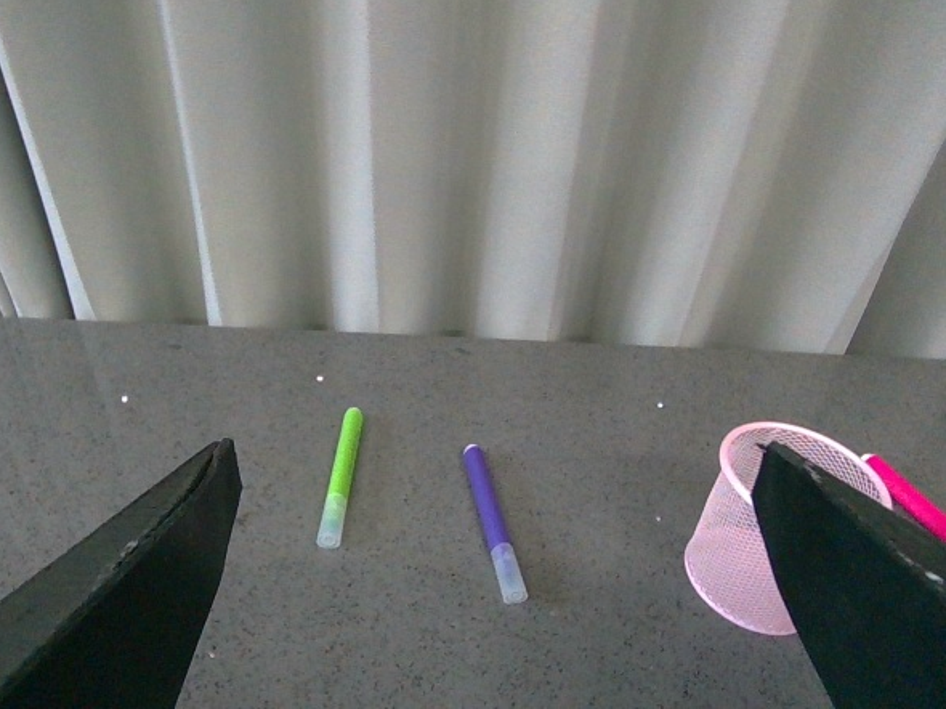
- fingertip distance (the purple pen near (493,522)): 35.6 cm
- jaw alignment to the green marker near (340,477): left 7.5 cm and down 25.7 cm
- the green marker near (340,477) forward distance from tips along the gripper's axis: 27.7 cm
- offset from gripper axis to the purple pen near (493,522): right 3.4 cm and down 26.2 cm
